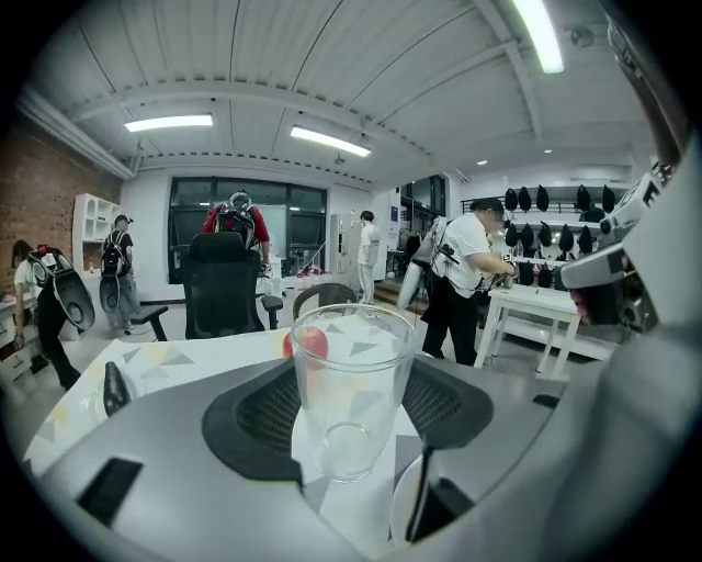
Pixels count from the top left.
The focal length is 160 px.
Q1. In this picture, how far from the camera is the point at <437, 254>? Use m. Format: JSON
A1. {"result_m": 1.05}

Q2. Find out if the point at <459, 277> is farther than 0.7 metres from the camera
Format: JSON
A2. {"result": true}

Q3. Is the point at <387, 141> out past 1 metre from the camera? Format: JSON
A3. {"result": true}

